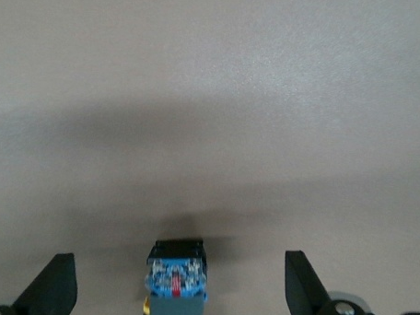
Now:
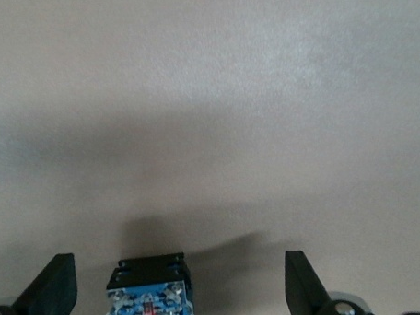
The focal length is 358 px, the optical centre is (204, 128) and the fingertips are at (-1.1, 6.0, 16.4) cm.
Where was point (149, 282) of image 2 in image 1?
[177, 256]
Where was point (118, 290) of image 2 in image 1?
[156, 259]
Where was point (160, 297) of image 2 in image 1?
[184, 268]
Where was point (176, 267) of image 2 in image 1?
[197, 249]
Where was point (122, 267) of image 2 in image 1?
[158, 246]
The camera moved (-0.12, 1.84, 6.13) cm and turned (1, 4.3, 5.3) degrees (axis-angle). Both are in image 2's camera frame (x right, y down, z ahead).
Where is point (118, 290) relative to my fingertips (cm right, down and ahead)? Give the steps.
In image 1: (156, 259)
Lens distortion: small
With the camera's turn undone = (156, 259) rotated by (-1, -4.3, -5.3) degrees = (141, 273)
Disparity in x = 141 - 118 = 23 px
Pixels from centre = 141 - 204 = -63 px
Depth = (focal length · move right - pixels from centre · move ahead) / disparity = (358 · (-0.12) - (-63) · 6.13) / 23 = (-42.96 - (-386.19)) / 23 = 343.23 / 23 = 14.9 cm
Right of the camera = (x - centre x) · depth / focal length = (118 - 204) · 14.9 / 358 = -3.6 cm
Down from the camera = (y - centre y) · depth / focal length = (290 - 128) · 14.9 / 358 = 6.7 cm
From the fingertips = (right, down, depth) - fingertips = (-3.6, 6.7, 14.9) - (-1.1, 6.0, 16.4) = (-2.5, 0.7, -1.5) cm
Between the fingers? maybe
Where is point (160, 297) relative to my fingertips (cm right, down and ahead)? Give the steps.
In image 1: (184, 268)
Lens distortion: small
With the camera's turn undone = (184, 268) rotated by (-1, -4.3, -5.3) degrees = (170, 279)
Disparity in y = 279 - 297 = -18 px
Pixels from centre = 279 - 128 = 151 px
Depth = (focal length · move down - pixels from centre · move ahead) / disparity = (358 · 1.84 - 151 · 6.13) / (-18) = (658.72 - 925.63) / (-18) = -266.91 / (-18) = 14.8 cm
Right of the camera = (x - centre x) · depth / focal length = (160 - 204) · 14.8 / 358 = -1.8 cm
Down from the camera = (y - centre y) · depth / focal length = (297 - 128) · 14.8 / 358 = 7.0 cm
From the fingertips = (right, down, depth) - fingertips = (-1.8, 7.0, 14.8) - (-1.1, 6.0, 16.4) = (-0.7, 1.0, -1.6) cm
Between the fingers? yes
